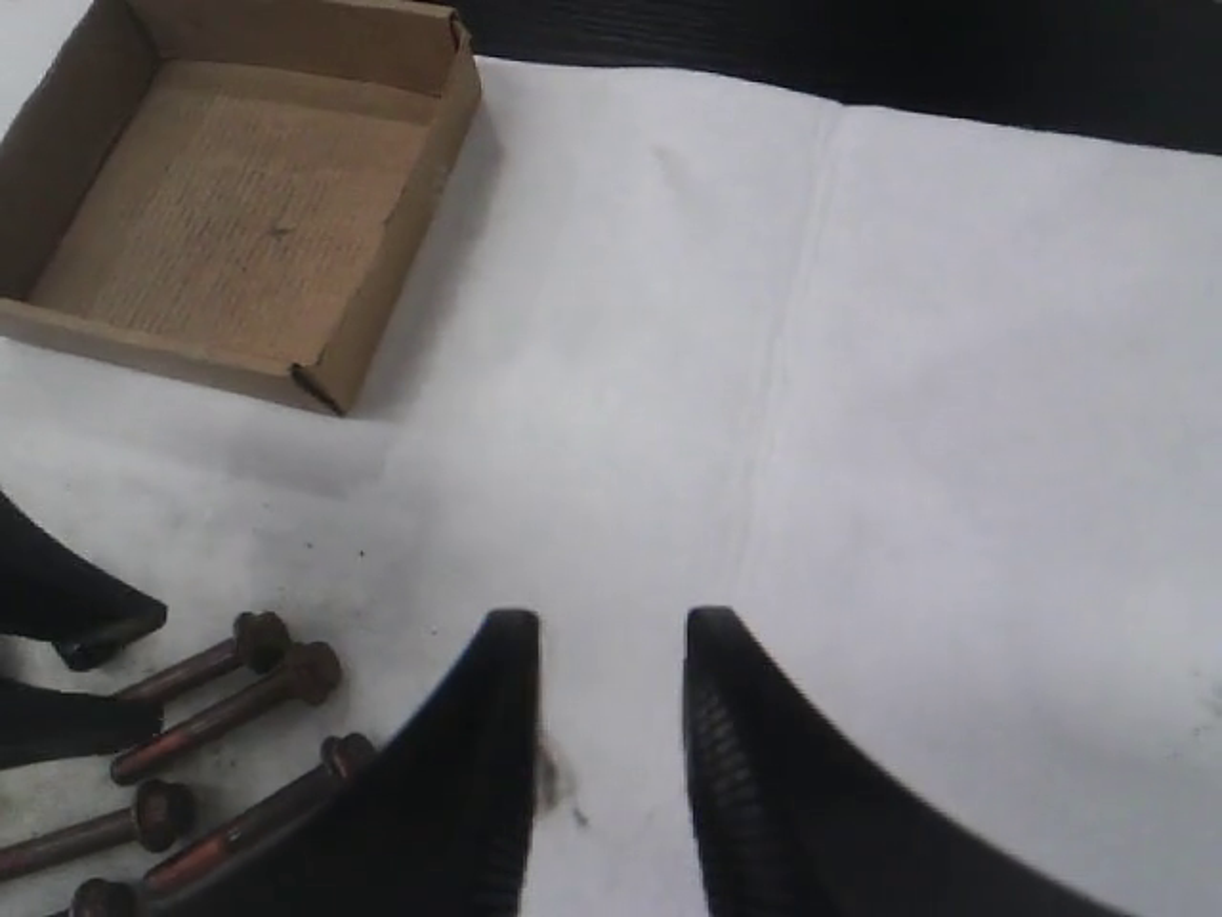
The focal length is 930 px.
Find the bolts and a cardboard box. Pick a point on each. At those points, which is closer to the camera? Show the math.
Bolts: pixel (212, 673), depth ≈ 29.5 cm
Cardboard box: pixel (392, 251), depth ≈ 33.6 cm
Depths: 29.5 < 33.6
Answer: bolts
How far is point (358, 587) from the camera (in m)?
0.311
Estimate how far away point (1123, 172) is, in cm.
33.2
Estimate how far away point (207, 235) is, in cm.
37.2
